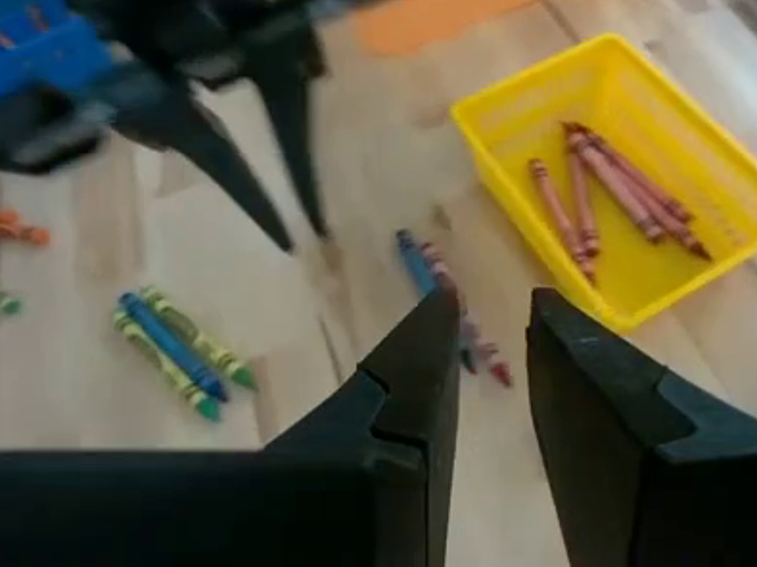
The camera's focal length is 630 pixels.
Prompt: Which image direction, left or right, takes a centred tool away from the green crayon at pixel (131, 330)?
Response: right

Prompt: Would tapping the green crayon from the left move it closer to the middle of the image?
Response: yes

